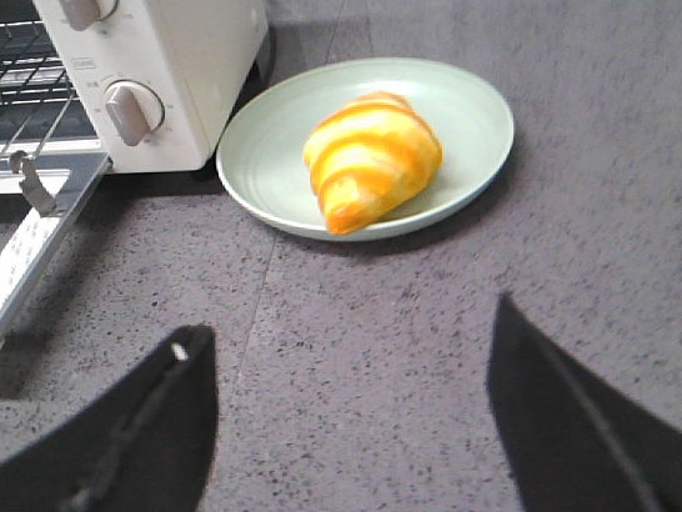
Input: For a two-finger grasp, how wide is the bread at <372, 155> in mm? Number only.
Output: 77
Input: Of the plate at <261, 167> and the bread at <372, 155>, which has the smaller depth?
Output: bread
